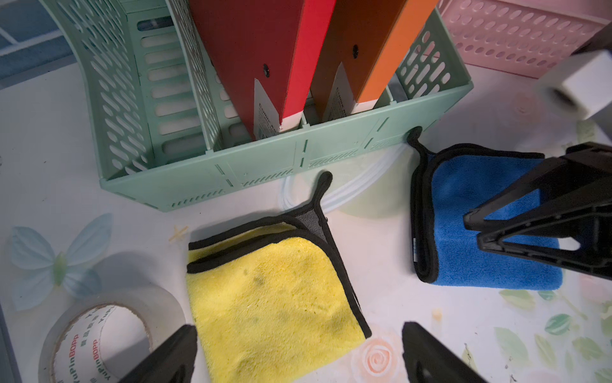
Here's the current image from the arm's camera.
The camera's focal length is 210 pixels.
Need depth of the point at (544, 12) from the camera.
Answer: 0.234m
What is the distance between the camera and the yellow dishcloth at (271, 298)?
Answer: 0.212m
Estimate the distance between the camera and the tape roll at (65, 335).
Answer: 0.177m
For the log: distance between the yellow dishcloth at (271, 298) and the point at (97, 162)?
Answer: 0.177m
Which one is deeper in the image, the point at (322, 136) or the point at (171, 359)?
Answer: The point at (322, 136)
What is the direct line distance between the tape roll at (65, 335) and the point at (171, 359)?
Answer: 0.192m
